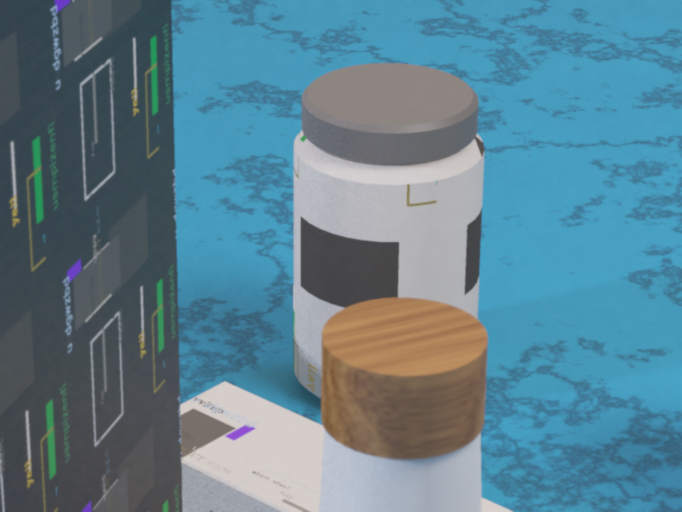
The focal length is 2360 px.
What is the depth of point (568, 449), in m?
0.840
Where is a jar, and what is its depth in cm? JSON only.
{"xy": [383, 197], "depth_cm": 81.4}
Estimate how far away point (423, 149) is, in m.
0.811
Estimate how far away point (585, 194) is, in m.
1.036
